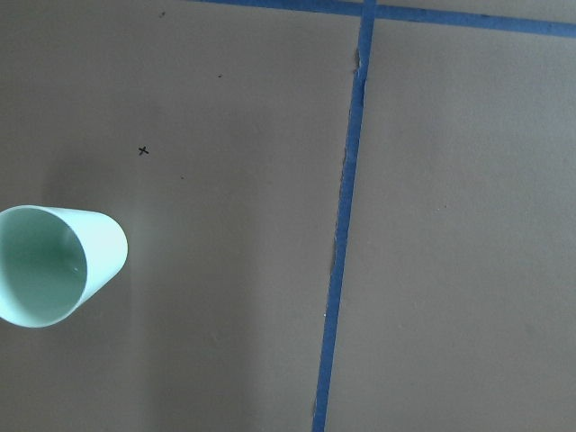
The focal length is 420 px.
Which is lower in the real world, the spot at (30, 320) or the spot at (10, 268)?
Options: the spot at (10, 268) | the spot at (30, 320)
the spot at (10, 268)
